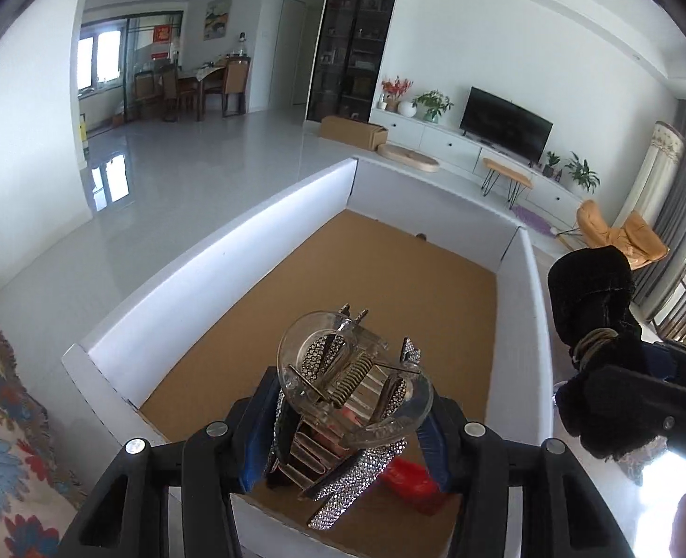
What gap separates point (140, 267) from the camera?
1.19 m

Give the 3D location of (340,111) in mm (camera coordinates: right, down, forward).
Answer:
(-22, -1952, 2950)

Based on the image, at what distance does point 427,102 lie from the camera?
8.199ft

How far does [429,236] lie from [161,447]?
0.46m

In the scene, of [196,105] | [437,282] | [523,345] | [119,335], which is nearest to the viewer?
[119,335]

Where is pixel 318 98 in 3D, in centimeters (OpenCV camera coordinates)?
(-29.0, -218.3, 298.8)

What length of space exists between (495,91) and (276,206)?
10.050 feet

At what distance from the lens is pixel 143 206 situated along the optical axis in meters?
1.58

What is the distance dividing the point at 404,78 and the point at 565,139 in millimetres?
1797

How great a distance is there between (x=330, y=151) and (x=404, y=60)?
1374 mm

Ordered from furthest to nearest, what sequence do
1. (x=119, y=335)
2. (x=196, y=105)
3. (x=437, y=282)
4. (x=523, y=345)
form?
(x=196, y=105), (x=437, y=282), (x=523, y=345), (x=119, y=335)

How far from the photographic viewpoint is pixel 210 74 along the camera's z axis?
2.98 meters

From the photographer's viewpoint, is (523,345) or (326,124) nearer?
(523,345)

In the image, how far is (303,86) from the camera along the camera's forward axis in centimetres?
349.0

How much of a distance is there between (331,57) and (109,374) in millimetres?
3615

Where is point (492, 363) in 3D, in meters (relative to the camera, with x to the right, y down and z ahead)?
(0.178, 0.098, 0.299)

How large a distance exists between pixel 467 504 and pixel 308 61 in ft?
14.36

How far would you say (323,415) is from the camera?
0.09 meters

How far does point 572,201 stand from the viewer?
2164 millimetres

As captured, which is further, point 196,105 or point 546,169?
point 196,105

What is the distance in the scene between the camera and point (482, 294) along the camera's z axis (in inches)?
15.43

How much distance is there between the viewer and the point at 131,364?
19.2 centimetres

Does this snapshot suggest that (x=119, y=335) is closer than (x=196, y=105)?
Yes
